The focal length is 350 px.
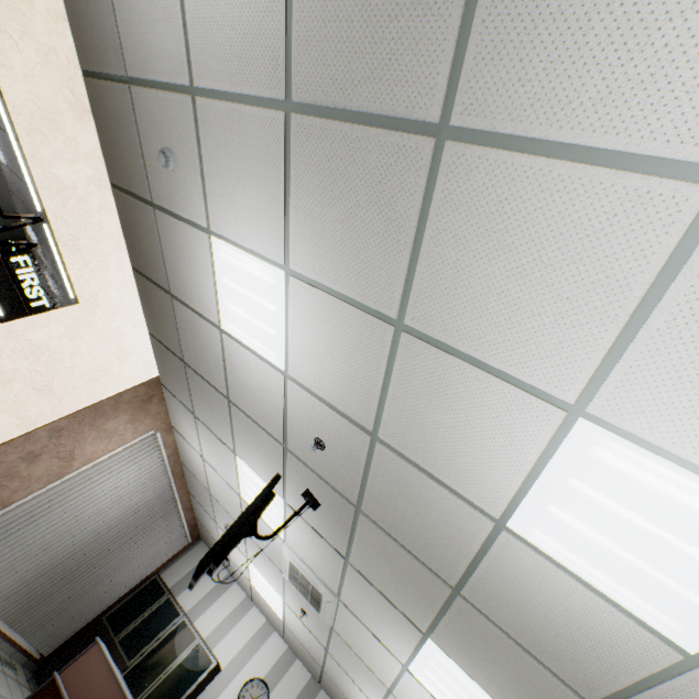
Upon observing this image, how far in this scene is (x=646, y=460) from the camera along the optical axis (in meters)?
1.54

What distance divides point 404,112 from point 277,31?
0.92m

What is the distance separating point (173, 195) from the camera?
3.23m

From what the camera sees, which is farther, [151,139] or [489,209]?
[151,139]

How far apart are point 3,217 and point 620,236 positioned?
16.1ft

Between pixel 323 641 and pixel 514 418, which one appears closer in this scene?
pixel 514 418

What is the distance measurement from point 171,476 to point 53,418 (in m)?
2.55

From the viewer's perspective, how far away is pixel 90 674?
160 inches

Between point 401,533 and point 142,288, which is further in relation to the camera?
point 142,288

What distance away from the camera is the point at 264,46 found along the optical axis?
1.98 meters

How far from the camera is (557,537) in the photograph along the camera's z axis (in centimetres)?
199

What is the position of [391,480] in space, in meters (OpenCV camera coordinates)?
(0.33, 1.03, 2.77)

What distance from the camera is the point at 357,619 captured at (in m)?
4.29

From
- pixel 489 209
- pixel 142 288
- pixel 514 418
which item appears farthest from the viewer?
pixel 142 288

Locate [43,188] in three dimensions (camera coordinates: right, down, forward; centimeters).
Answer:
(-315, -165, 363)

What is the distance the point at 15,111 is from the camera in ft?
10.7

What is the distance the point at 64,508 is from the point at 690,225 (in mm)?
7314

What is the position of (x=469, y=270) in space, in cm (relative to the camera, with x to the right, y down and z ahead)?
(59, -39, 172)

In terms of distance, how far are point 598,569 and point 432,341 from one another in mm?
1510

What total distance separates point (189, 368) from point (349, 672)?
5.06m

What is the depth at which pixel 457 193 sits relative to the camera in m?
1.61

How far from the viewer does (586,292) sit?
56.6 inches

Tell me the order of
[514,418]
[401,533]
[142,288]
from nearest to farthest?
[514,418], [401,533], [142,288]
